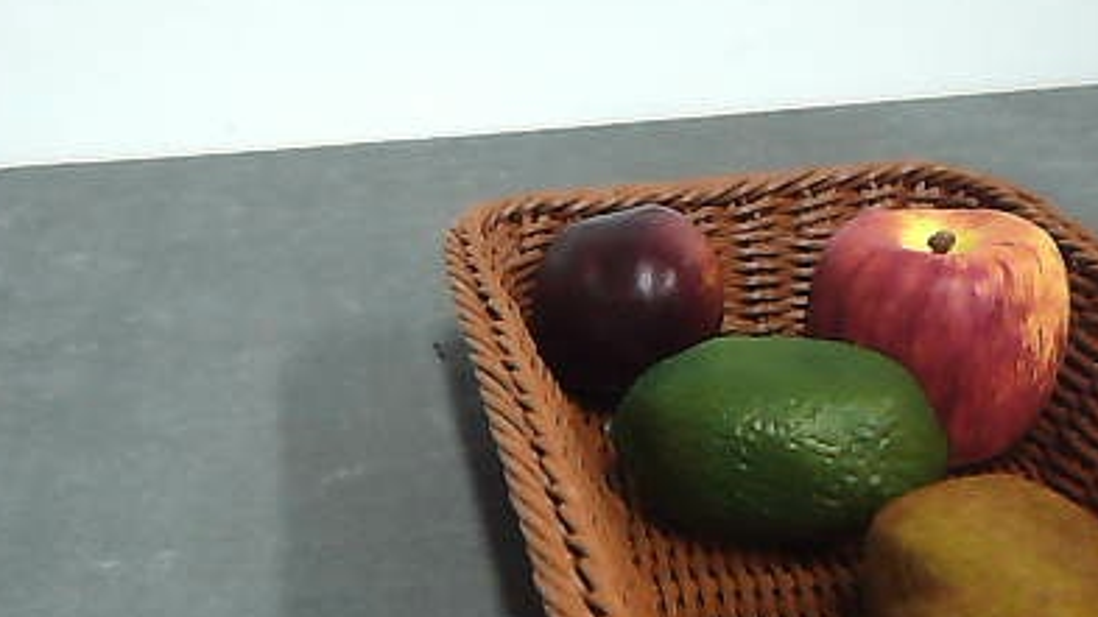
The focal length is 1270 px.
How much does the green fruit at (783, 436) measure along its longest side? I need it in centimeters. That's around 8.5 centimeters.
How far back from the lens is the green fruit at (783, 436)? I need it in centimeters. It's 31.5 centimeters away.
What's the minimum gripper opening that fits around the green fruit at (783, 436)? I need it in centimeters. About 5.6 centimeters.
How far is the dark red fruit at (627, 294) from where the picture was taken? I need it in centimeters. Looks like 38.6 centimeters.
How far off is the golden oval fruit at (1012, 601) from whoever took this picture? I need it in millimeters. Roughly 255 millimeters from the viewpoint.
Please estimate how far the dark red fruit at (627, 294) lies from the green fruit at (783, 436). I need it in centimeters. I'd say 9.0 centimeters.
